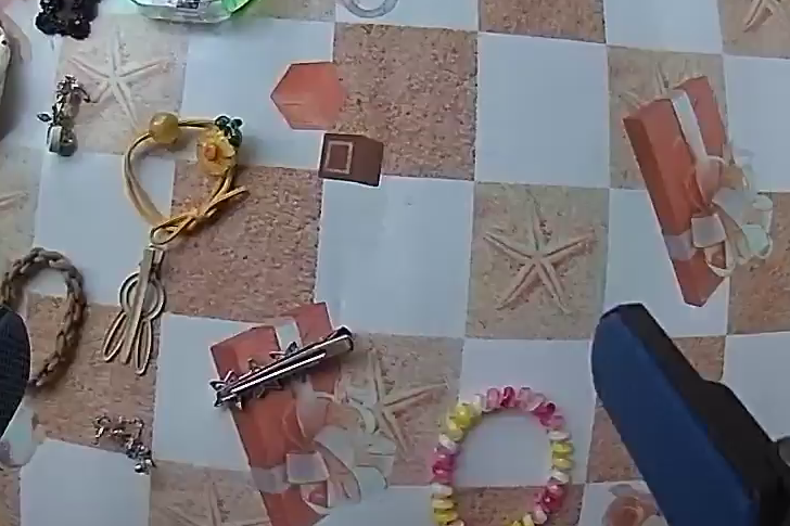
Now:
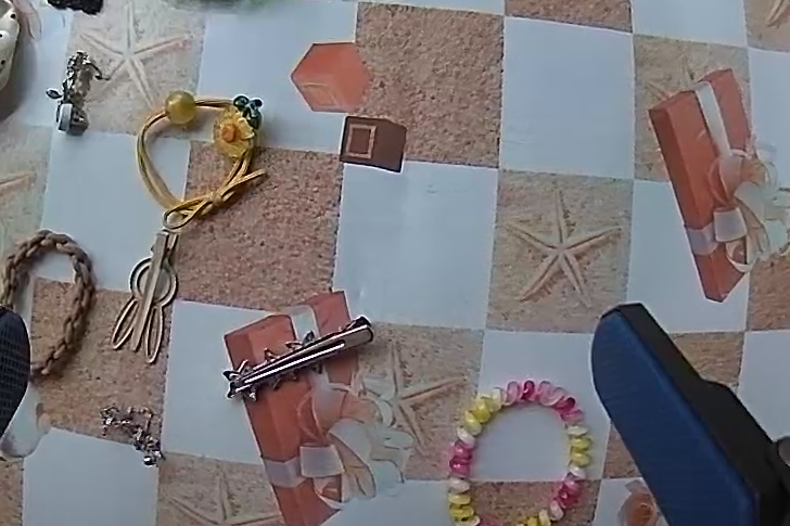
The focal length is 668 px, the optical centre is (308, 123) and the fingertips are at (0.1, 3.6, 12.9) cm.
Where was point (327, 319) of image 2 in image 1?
[309, 329]
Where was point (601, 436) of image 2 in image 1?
[583, 441]
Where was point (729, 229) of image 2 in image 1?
[707, 234]
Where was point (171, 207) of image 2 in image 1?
[158, 224]
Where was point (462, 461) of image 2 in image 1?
[445, 467]
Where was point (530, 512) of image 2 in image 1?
[513, 516]
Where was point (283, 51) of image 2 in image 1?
[263, 71]
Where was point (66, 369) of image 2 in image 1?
[59, 381]
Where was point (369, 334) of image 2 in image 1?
[350, 343]
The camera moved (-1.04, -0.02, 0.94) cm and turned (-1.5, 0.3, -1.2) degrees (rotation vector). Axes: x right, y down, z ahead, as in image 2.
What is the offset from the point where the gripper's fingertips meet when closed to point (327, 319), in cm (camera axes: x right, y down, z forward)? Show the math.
Match in image 1: (309, 329)
Lens distortion: small
Corrected for the turn = (309, 329) rotated by (1.5, -0.3, 1.2) degrees = (301, 310)
Shift in x = 301 - 327 = -26 px
Pixels from centre = 301 - 308 = -7 px
Depth = (focal length × move right - pixels from centre × move ahead) / shift = (668 × (-1.04) - (-7) × 0.94) / (-26) = (-694.72 - (-6.58)) / (-26) = -688.14 / (-26) = 26.5 cm
Right of the camera ≈ 0.8 cm
Down from the camera ≈ 8.0 cm
Offset = (right, down, depth) - fingertips = (0.8, 8.0, 26.5) - (0.1, 3.6, 12.9) = (0.7, 4.4, 13.6) cm
Between the fingers? no
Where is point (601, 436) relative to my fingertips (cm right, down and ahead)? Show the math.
Match in image 1: (583, 441)
Lens distortion: too large to triangulate
Estimated depth ≈ 24.6 cm
Right of the camera ≈ 12.7 cm
Down from the camera ≈ 13.5 cm
Offset = (right, down, depth) - fingertips = (12.7, 13.5, 24.6) - (0.1, 3.6, 12.9) = (12.6, 9.9, 11.7) cm
Between the fingers? no
